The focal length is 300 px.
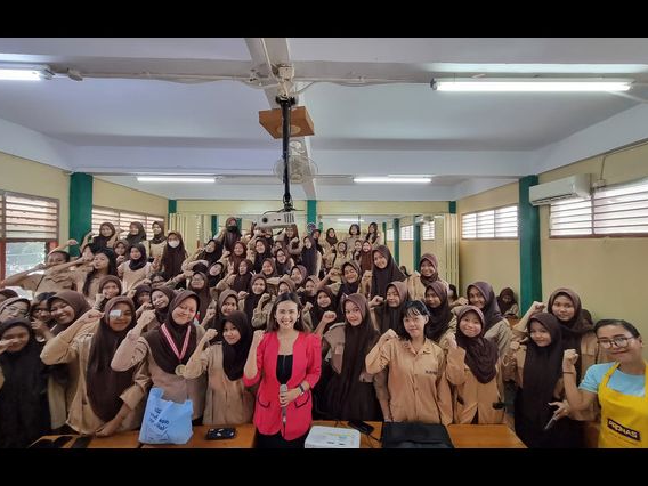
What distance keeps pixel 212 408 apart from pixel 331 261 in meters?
4.02

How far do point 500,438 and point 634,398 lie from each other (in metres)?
0.72

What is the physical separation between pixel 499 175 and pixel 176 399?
5.39 meters

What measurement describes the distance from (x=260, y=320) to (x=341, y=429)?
1.54 meters

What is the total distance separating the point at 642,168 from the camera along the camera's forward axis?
3.21 meters

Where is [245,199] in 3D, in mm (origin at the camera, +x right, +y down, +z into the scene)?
(-2067, -1169, 8028)

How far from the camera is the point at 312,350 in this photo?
203cm

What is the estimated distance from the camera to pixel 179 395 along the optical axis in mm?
2066

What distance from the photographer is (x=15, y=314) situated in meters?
2.55

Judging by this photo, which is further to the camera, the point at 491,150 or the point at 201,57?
the point at 491,150

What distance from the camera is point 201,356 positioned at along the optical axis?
81.6 inches

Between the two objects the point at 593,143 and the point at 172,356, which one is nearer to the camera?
the point at 172,356

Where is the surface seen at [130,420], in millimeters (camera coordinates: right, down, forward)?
(-1276, 1176, 2015)

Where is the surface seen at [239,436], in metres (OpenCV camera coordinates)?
(-0.53, 1.21, 1.89)

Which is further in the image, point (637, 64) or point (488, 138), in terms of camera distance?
point (488, 138)

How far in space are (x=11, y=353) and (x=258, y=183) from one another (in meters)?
5.77

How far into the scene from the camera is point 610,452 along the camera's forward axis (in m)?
0.58

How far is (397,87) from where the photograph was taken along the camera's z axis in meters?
2.87

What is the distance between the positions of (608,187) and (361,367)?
394 cm

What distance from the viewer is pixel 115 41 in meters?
2.10

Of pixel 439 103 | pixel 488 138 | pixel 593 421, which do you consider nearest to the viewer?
pixel 593 421

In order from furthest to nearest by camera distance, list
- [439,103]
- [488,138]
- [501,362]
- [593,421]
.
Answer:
[488,138]
[439,103]
[501,362]
[593,421]

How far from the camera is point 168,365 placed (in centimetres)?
207
